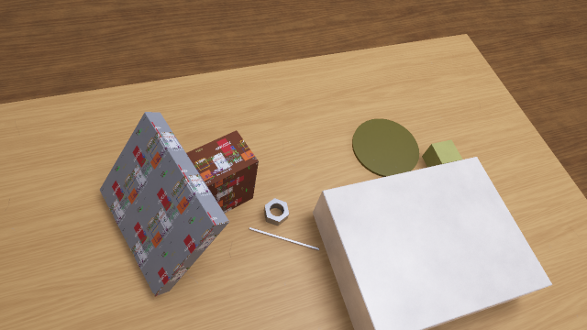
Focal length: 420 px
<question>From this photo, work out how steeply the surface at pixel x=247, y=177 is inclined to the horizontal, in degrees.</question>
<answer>90°</answer>
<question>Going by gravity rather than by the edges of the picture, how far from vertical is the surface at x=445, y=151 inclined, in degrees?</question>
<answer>90°</answer>
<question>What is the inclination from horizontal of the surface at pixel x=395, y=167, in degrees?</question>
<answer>0°</answer>
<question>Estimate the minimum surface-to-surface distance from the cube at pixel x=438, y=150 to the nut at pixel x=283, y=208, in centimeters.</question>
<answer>20 cm</answer>
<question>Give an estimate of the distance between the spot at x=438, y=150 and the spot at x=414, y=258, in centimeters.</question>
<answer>17 cm</answer>
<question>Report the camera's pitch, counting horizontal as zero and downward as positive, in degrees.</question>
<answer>58°</answer>
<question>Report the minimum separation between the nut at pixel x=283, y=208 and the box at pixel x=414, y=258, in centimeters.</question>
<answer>3 cm</answer>
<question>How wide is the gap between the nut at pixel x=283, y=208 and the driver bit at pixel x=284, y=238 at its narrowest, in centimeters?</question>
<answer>1 cm</answer>
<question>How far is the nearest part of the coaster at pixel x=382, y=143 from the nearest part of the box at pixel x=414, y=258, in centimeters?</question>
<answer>2 cm</answer>
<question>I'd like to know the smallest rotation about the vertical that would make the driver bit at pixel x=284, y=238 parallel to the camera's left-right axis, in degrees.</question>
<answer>15°</answer>
